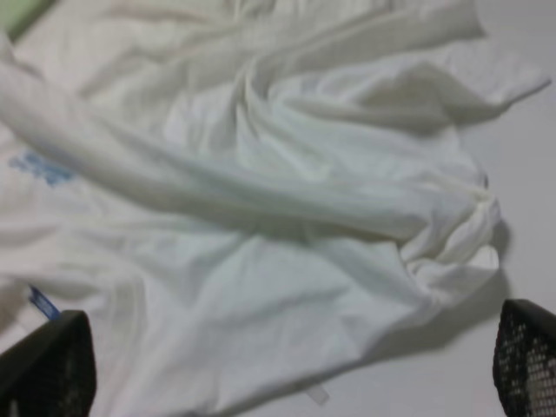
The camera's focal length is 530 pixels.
What distance is the spot at pixel (446, 353) from the camera at in cm? 35 centimetres
How big is the depth gap between the spot at pixel (248, 146) and the spot at pixel (426, 352) in cm? 10 centimetres
The spot at pixel (239, 41) is how far from the camera in cm? 53 centimetres
